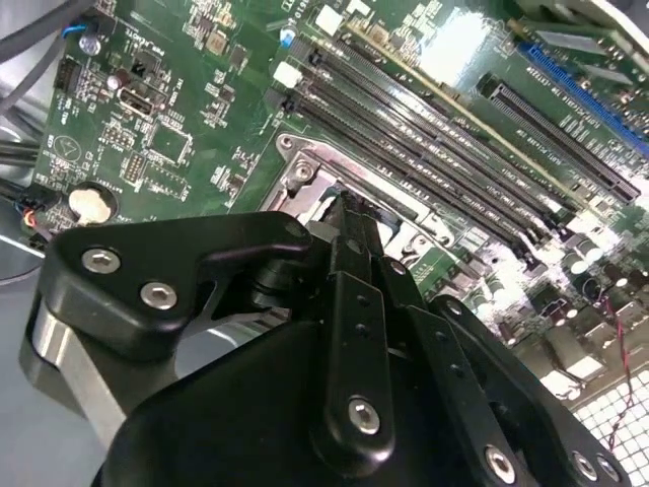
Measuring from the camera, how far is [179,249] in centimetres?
8.3

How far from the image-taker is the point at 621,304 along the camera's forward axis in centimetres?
21.1

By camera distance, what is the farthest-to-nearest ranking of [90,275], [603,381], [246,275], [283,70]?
[603,381] → [283,70] → [246,275] → [90,275]

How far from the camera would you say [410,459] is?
0.066 meters

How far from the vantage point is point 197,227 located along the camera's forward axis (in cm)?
9.2

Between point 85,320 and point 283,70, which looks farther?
point 283,70

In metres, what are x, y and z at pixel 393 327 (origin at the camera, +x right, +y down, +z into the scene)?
(0.018, 0.022, 0.103)

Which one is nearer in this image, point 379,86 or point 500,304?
point 379,86

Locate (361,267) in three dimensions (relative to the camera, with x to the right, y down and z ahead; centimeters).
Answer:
(1.1, 0.7, 11.2)

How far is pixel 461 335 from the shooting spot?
108mm

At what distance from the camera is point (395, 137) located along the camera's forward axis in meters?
0.178

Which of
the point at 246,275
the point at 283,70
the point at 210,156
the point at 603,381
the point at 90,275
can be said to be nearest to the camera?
the point at 90,275

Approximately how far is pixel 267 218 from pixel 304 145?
7.9cm

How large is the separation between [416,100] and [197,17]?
93mm

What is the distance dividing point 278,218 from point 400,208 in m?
0.098

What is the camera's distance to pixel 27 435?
30.4 centimetres

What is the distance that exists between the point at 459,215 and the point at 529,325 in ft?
0.307

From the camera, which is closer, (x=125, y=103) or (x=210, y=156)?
(x=125, y=103)

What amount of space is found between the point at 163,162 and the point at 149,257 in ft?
0.411

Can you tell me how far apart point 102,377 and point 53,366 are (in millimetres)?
19

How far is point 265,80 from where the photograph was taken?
167 mm

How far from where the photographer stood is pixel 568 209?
192mm

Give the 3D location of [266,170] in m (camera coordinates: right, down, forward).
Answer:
(-0.026, -0.033, 0.189)
